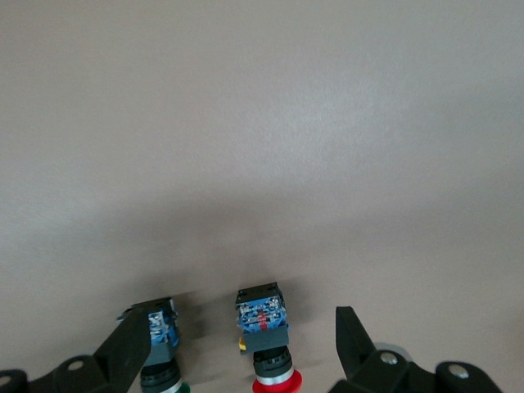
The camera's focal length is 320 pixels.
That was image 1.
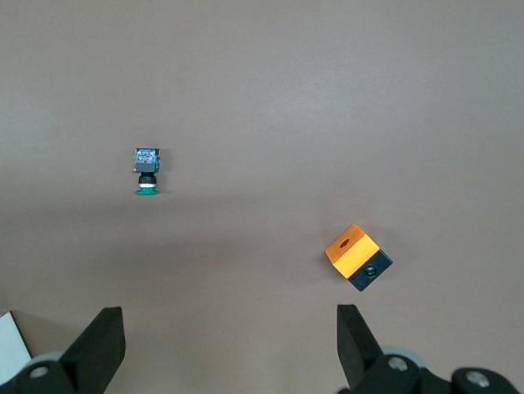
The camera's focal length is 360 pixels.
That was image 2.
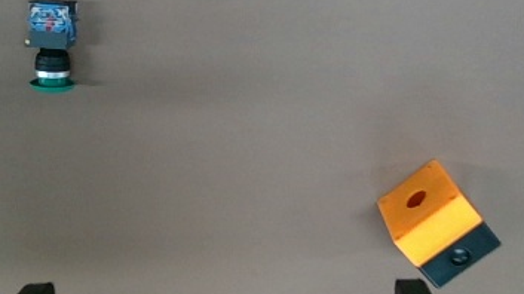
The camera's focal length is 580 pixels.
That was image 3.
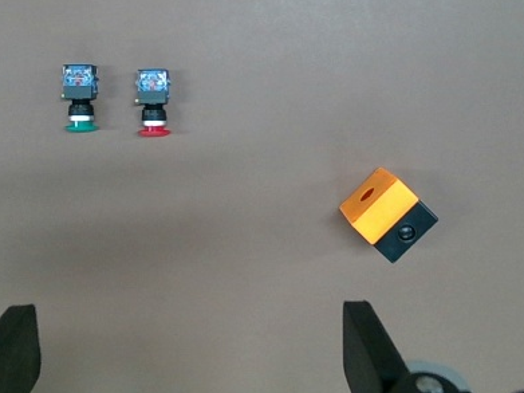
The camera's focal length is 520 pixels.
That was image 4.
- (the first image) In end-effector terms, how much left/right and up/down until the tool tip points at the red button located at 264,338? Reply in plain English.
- To face the red button located at 264,338 head-on, the hand should translate 11 millimetres right and 47 millimetres down.
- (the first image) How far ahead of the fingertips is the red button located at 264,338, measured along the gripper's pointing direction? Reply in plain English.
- The remaining forward travel before the fingers are even with the red button located at 264,338 is 56 millimetres.
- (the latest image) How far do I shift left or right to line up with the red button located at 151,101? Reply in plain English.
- The left/right gap between the gripper fingers and the red button located at 151,101 measures 71 millimetres left.
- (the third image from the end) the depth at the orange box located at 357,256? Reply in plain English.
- The distance from the camera to the orange box located at 357,256 is 567 millimetres.
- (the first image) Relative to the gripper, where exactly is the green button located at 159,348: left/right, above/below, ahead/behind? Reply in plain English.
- Relative to the gripper's fingertips, the green button located at 159,348 is positioned 64 millimetres left, 56 millimetres down and 58 millimetres forward.
